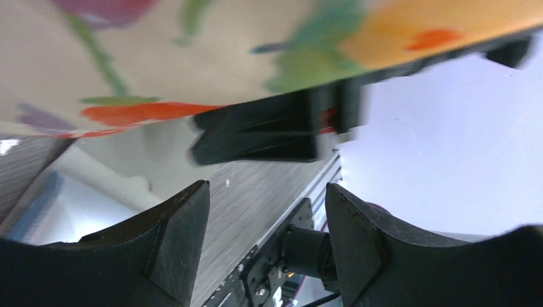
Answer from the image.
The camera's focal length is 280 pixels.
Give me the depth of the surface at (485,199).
53.5 cm.
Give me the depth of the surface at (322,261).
35.5 cm.
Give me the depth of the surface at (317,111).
13.5 cm.
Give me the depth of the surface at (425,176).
57.6 cm.
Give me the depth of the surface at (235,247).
31.2 cm.
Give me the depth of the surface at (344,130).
14.9 cm.
